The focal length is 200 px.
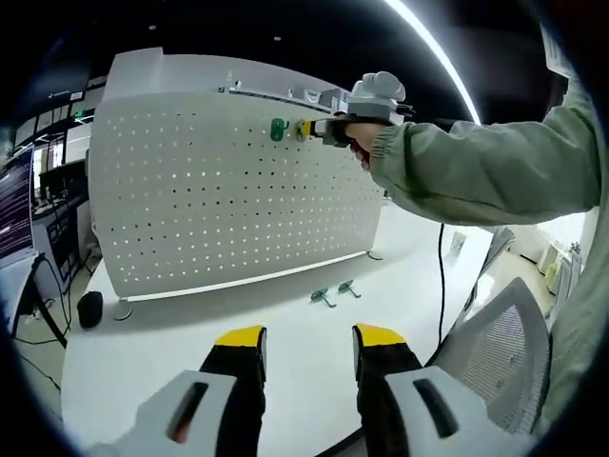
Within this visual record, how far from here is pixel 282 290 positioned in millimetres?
404

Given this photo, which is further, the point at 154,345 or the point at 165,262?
the point at 165,262

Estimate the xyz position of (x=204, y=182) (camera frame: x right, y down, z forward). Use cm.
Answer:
(-17.1, -8.3, 29.5)

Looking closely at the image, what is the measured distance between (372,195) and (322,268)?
249mm

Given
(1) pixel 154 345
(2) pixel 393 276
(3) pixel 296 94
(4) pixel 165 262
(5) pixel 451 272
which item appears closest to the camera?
(1) pixel 154 345

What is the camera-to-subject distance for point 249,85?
2198 mm

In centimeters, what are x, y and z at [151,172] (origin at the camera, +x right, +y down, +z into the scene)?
(-24.5, -9.4, 23.7)

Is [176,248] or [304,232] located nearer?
[176,248]

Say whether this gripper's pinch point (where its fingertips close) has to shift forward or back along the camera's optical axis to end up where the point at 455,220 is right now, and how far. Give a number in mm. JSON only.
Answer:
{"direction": "forward", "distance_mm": 62}

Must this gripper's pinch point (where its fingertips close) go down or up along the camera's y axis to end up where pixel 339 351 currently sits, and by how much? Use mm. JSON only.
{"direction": "down", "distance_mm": 133}

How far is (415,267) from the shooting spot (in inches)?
22.17

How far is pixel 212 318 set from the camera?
29.7 centimetres

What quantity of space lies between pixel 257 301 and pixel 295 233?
0.166 m

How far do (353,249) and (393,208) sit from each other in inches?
41.54

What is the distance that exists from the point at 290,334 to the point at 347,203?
13.41 inches

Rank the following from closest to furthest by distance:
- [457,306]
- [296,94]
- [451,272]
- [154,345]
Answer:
[154,345], [457,306], [451,272], [296,94]

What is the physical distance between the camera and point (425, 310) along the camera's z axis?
0.367 m

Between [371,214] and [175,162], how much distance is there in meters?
0.516

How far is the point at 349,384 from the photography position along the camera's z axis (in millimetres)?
213

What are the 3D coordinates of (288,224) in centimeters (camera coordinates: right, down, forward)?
(-4.0, -1.8, 42.3)

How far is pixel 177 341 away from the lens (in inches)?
9.05

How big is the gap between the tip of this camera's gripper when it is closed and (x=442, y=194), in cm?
18.2

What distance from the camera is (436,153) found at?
0.167 meters

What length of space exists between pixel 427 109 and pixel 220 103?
5029 mm

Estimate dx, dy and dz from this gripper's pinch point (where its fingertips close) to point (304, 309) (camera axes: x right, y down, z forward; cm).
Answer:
(-0.4, 9.3, 23.3)

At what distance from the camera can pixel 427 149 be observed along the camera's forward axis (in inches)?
6.72

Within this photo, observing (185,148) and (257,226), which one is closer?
(185,148)
